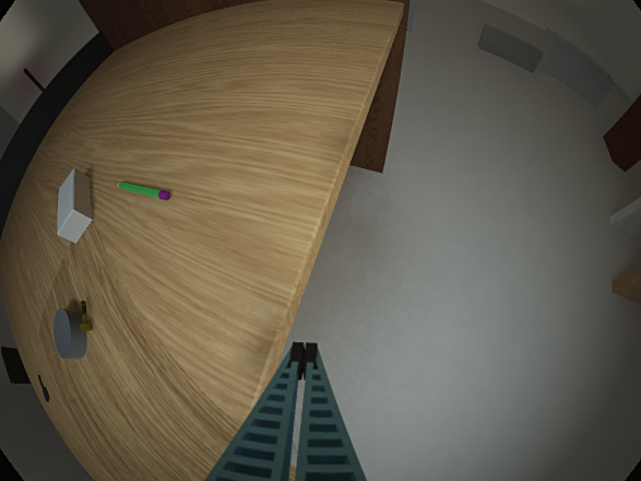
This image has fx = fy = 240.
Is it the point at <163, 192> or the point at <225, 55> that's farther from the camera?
The point at <225, 55>.

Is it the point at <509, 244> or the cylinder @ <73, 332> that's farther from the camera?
The point at <509, 244>.

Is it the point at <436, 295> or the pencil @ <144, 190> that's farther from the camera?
The point at <436, 295>.

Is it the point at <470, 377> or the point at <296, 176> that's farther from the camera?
The point at <470, 377>.

